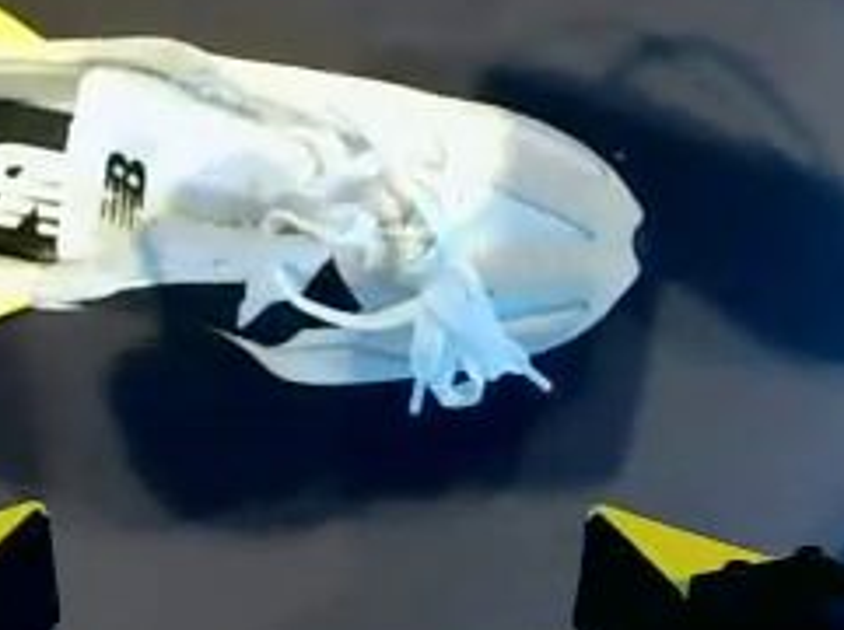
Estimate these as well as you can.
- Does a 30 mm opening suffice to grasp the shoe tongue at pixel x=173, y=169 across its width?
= No.
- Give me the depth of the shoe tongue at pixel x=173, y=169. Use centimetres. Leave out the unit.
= 19.0
